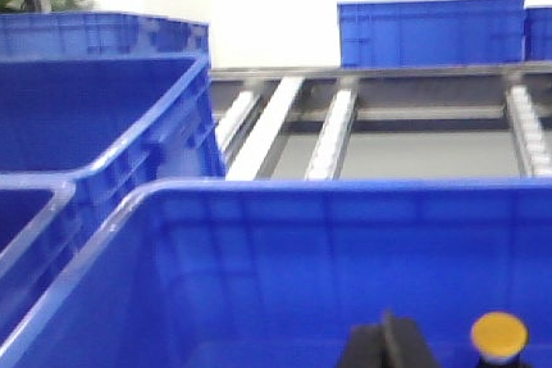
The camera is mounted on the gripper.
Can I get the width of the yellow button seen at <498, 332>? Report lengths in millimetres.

37

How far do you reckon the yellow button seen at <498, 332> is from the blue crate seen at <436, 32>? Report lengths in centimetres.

111.8

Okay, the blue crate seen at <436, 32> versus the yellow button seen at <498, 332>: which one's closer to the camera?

yellow button

